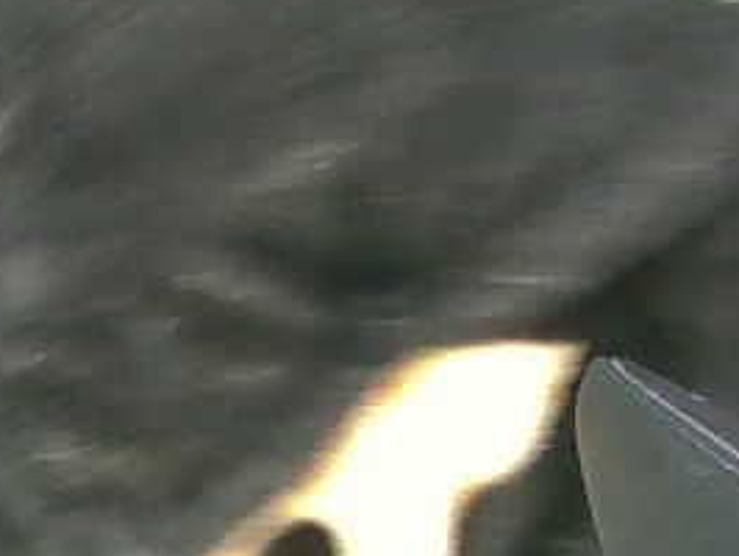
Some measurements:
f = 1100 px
* **depth at pixel [520, 26]:** 8 in
* **point-to-point distance pixel [104, 15]–pixel [520, 26]:** 3 in
* **pixel [404, 43] camera depth:** 8 in
